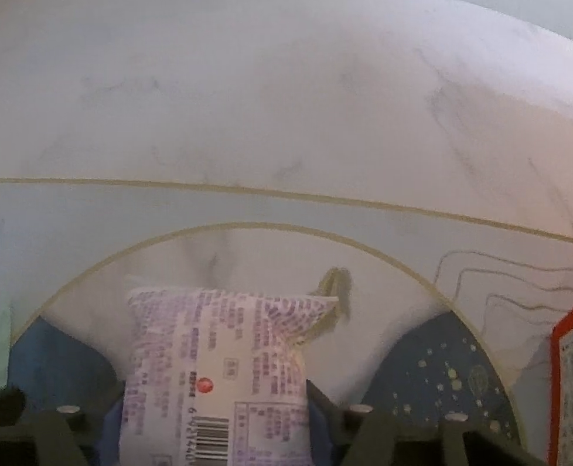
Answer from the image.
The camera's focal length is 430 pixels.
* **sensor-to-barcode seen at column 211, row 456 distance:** 0.10 m
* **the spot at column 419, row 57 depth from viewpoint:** 0.31 m
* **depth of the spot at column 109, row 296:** 0.19 m
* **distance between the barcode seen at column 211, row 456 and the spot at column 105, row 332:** 0.10 m
